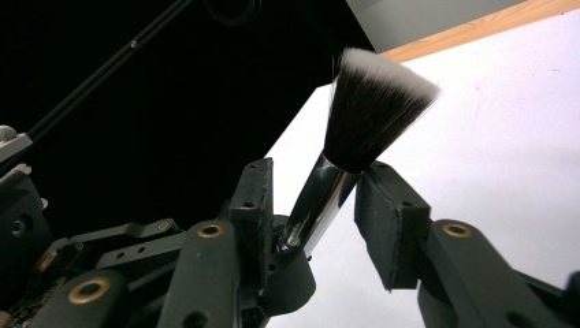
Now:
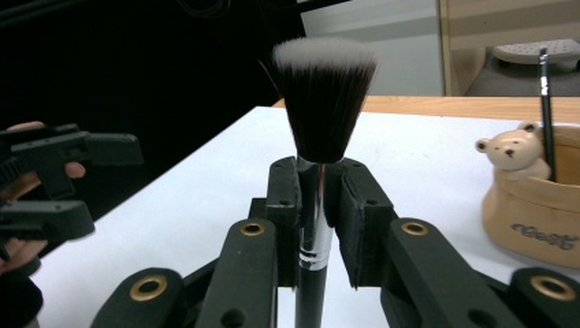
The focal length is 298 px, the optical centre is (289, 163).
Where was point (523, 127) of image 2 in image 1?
out of view
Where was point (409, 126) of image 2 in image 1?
[514, 44]
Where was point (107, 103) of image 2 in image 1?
[182, 132]
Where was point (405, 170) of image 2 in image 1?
[529, 98]
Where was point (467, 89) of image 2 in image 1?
out of view
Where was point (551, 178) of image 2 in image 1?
out of view
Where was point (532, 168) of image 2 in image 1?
out of view
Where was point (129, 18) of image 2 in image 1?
[178, 49]
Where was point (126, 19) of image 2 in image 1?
[176, 51]
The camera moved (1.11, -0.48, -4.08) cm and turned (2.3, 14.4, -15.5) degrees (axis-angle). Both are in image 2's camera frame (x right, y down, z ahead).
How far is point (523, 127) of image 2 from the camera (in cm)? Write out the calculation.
Same point in image 1: out of view, so can't triangulate
Depth ≈ 18.5 cm
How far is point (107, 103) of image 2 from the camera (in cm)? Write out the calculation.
Same point in image 1: (182, 132)
Lens distortion: small
Without the rotation = (182, 132) rotated by (-2.3, -14.4, 15.5) degrees = (102, 99)
Shift in x = 102 − 107 = -5 px, too small to triangulate
Depth ≈ 107.6 cm
